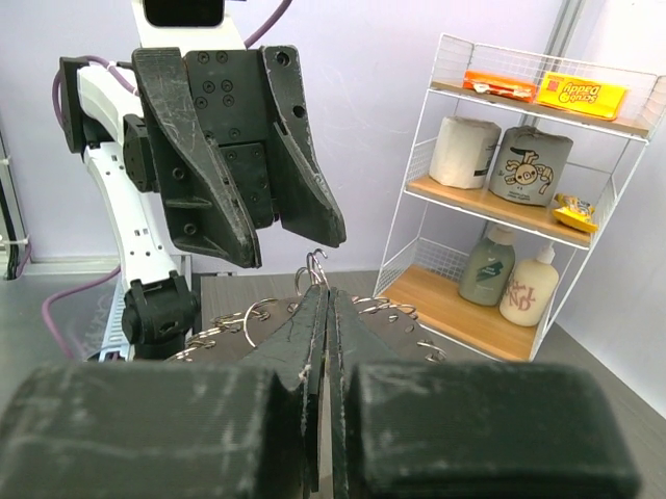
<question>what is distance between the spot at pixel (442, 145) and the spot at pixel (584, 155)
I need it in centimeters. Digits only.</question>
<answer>27.3</answer>
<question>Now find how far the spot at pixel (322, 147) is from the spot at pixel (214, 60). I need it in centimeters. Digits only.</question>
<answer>58.5</answer>
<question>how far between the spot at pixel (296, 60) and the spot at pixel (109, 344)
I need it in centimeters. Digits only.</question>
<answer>55.1</answer>
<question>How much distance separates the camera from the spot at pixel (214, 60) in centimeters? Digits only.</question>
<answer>21.5</answer>
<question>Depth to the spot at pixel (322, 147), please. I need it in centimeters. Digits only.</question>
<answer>79.1</answer>
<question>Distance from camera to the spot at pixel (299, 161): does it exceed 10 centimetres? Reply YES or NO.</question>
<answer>YES</answer>
